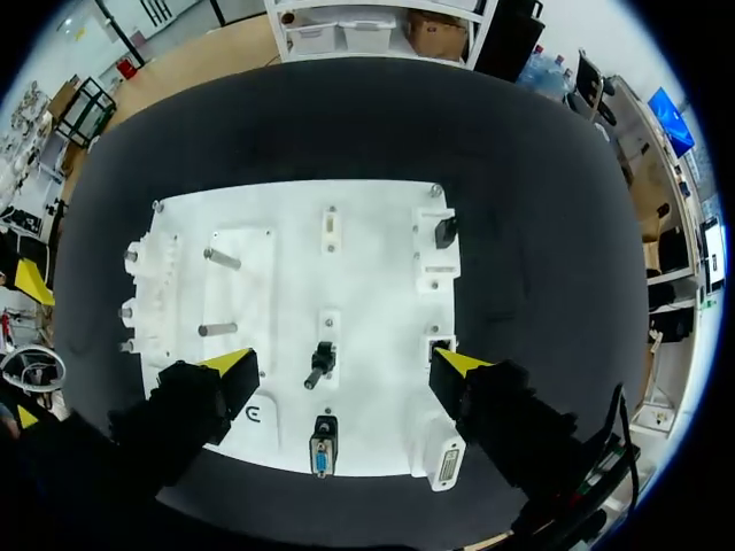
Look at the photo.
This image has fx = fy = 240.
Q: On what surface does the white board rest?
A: The white board rests on a dark table.
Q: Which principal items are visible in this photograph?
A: A white board with connectors and metal pegs, a dark table, black and yellow gripper fingers, storage bins, shelving and a monitor are visible.
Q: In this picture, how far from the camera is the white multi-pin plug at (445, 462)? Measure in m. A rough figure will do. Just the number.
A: 0.10
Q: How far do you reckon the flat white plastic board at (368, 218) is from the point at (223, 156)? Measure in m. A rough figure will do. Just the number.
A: 0.17
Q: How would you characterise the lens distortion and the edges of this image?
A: Strong fisheye distortion with dark corners.
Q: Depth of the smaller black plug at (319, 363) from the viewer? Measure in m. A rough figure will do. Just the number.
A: 0.13
